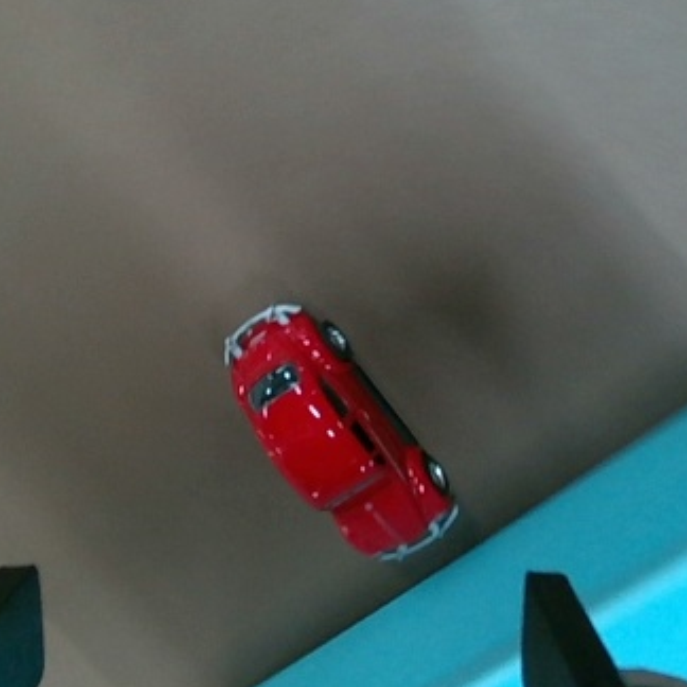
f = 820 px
* **forward reach from fingertips to the toy at x=327, y=427:** 0.138 m
